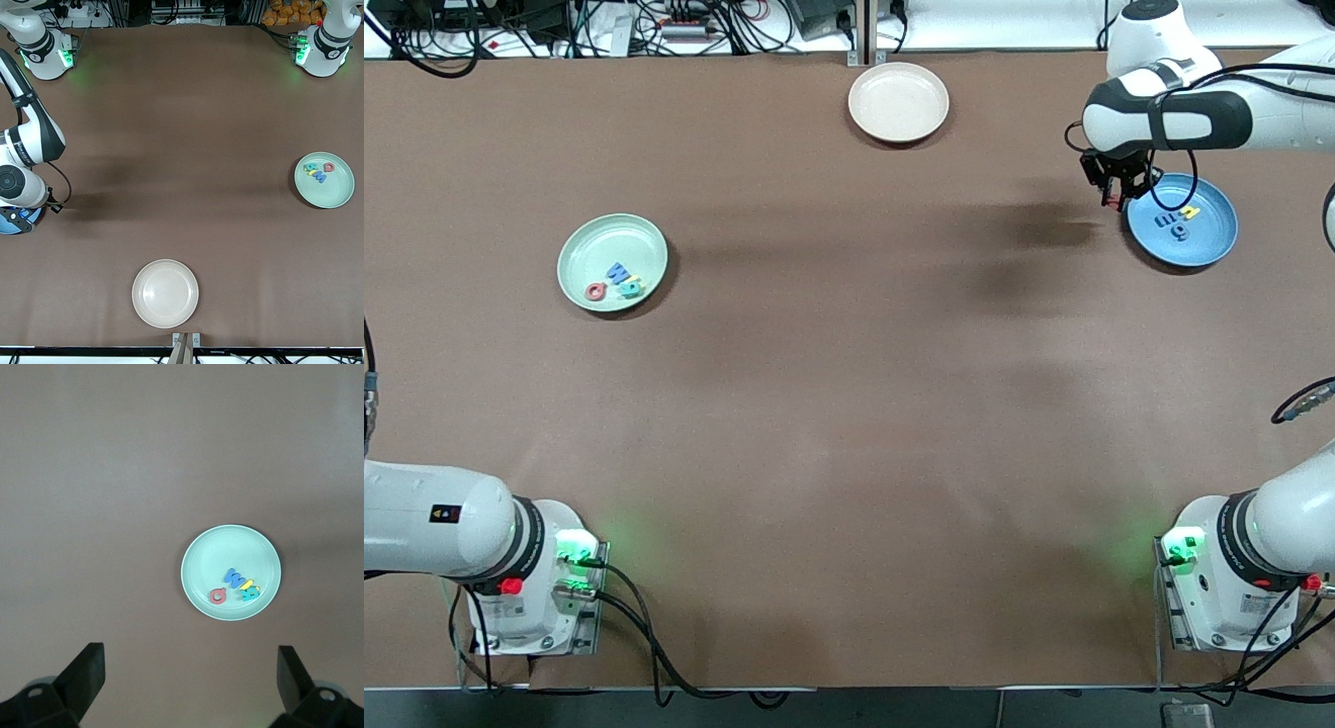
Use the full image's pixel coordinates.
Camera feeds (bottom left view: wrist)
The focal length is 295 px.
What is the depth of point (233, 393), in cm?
54.5
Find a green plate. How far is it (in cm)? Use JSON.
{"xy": [208, 561], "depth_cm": 60.6}
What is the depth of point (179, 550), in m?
0.604
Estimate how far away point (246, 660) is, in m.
0.652
